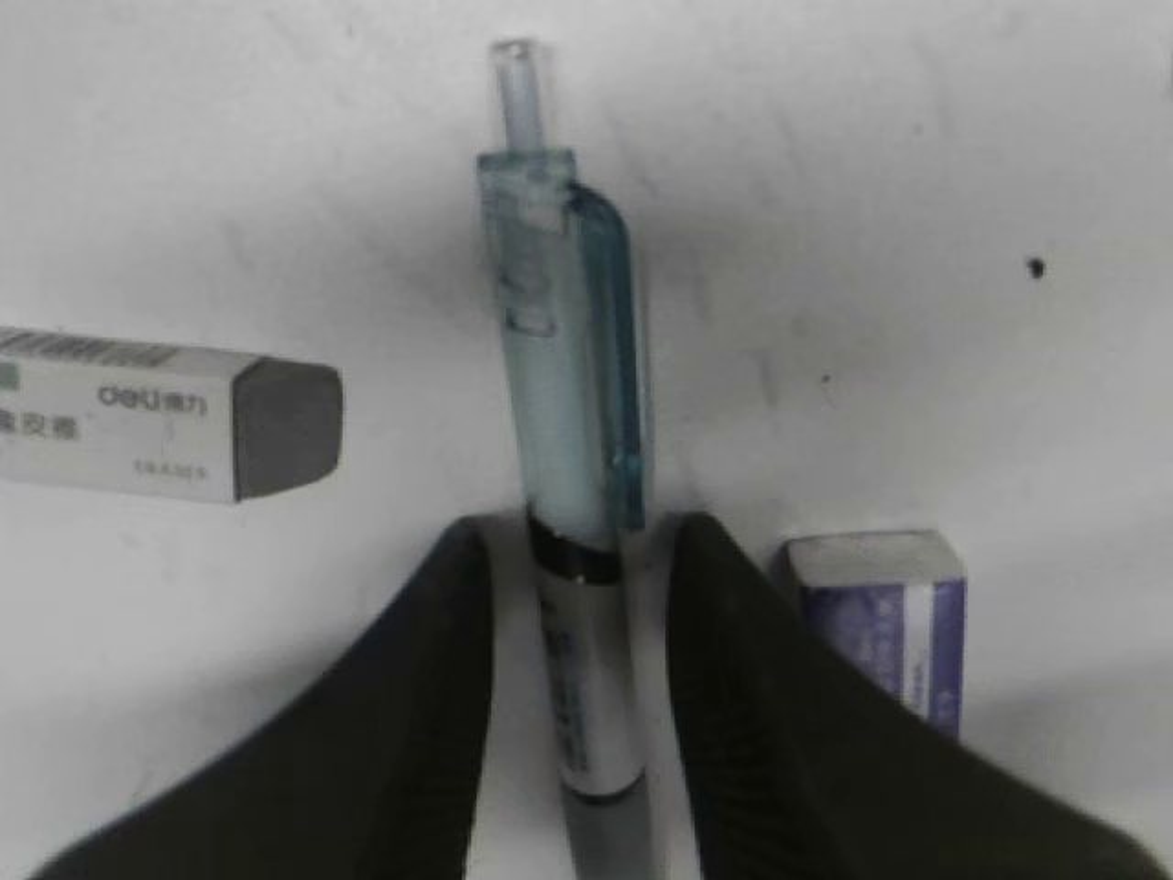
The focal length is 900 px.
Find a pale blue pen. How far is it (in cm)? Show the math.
Pixel: (567, 479)
Edge pixels: (529, 41), (633, 782)
Size in the image = √((633 - 529)² + (782 - 41)²) = 748 px
Physical size ≈ 9.4 cm
Depth = focal length · physical size / size in the image = 900 · 9.4 / 748 = 11.3 cm
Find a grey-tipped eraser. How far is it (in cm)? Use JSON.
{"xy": [165, 411], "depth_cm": 10.2}
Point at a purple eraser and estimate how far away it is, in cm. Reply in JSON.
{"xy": [887, 613], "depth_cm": 10.7}
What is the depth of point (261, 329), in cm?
10.8
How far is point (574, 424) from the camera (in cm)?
10.3
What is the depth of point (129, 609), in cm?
12.3
